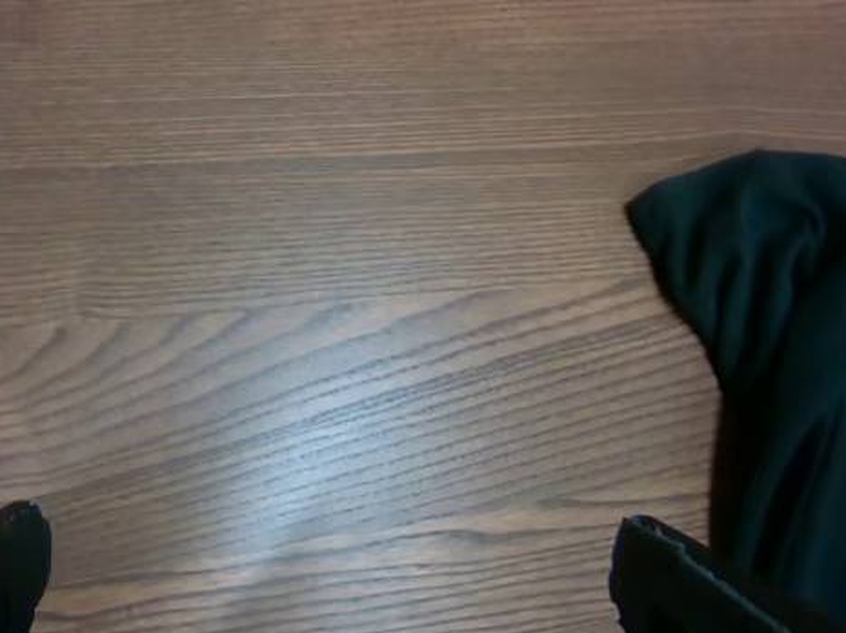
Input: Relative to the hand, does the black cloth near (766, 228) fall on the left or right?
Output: Right
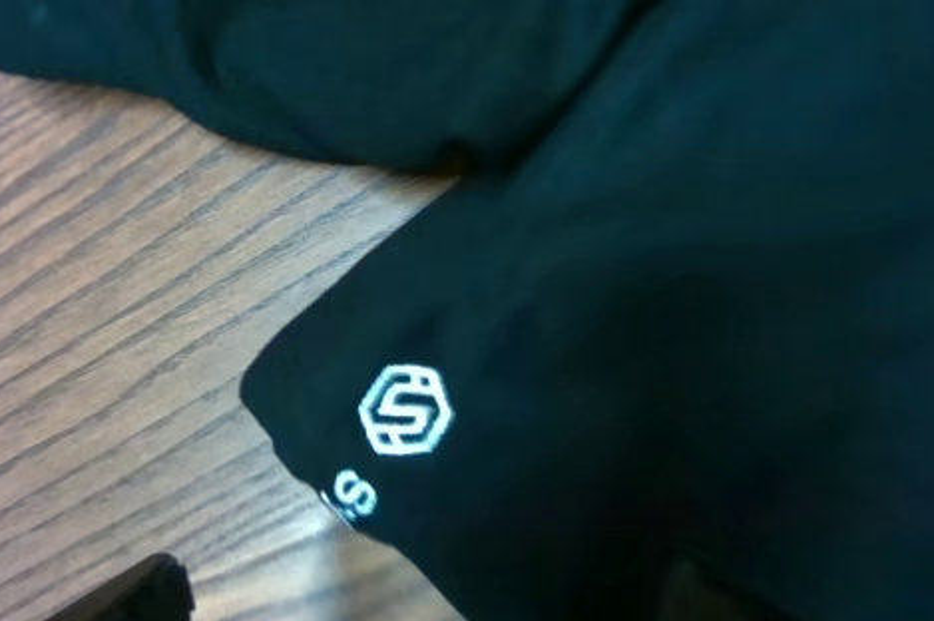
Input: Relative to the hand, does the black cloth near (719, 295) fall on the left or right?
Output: Right
